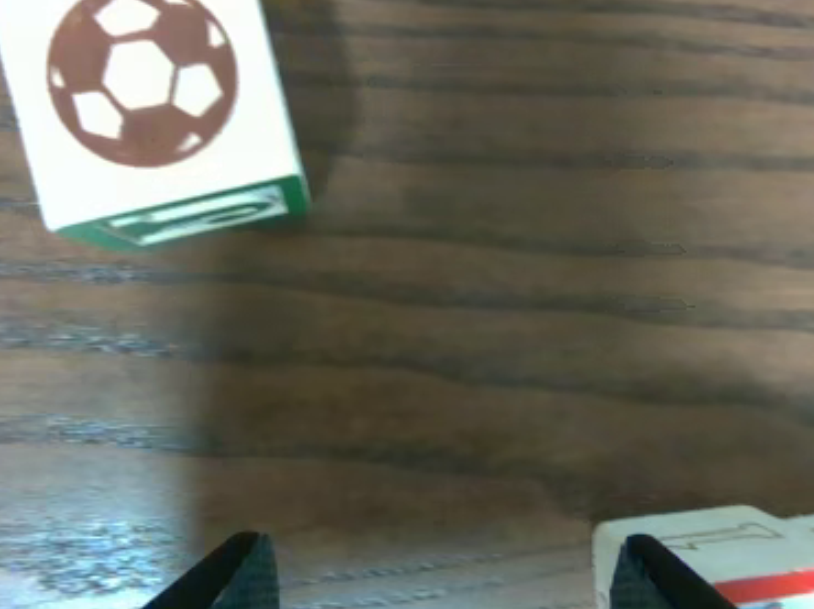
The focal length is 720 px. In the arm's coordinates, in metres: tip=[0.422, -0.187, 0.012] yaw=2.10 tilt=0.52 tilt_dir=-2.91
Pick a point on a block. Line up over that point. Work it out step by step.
Block: at (128, 20)
Going straight down, the gripper lands at: (412, 531)
Gap right in the image ≈ -0.038 m
Gap up in the image ≈ 0.066 m
Image right, in the arm's axes = (cos(yaw), sin(yaw)) = (cos(2.10), sin(2.10)) = (-0.505, 0.863)
Image up, in the arm's axes = (-sin(yaw), cos(yaw)) = (-0.863, -0.505)
Move = gap right · image right + gap up · image up = -0.038 · (-0.505, 0.863) + 0.066 · (-0.863, -0.505) = (-0.038, -0.066) m
Target = tip + move = (0.422, -0.187) + (-0.038, -0.066) = (0.384, -0.253) m
Distance to move = √((-0.038)² + (-0.066)²) = 0.076 m
Lined up to begin with (within 0.02 m)? 0.076 ≥ 0.02, so no
